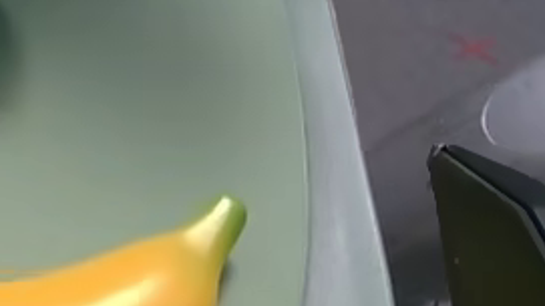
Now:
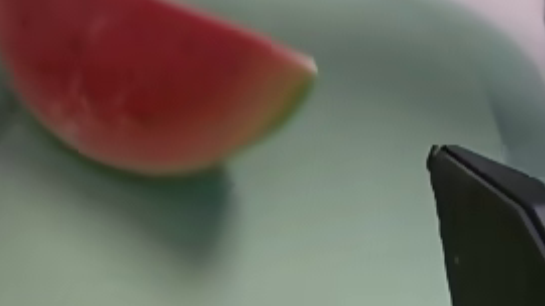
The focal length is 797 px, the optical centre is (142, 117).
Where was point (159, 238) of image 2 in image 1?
out of view
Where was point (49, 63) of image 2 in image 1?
out of view
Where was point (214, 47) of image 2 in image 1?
out of view
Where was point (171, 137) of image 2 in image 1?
out of view
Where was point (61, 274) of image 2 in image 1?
out of view
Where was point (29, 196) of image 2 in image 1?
out of view
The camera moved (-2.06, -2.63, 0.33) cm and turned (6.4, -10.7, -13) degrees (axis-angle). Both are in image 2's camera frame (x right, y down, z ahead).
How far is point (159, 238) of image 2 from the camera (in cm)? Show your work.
Match in image 1: out of view, so can't triangulate
Depth ~ 26.0 cm
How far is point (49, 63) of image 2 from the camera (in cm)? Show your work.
Match in image 1: out of view, so can't triangulate
Depth ~ 25.6 cm
